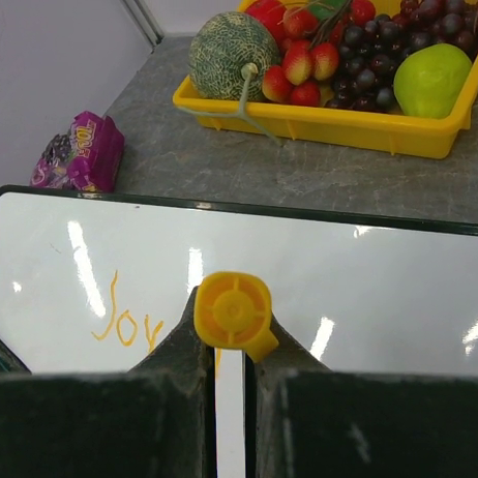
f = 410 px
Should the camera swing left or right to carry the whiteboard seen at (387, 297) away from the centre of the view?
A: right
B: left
B
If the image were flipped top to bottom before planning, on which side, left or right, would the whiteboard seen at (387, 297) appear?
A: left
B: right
B
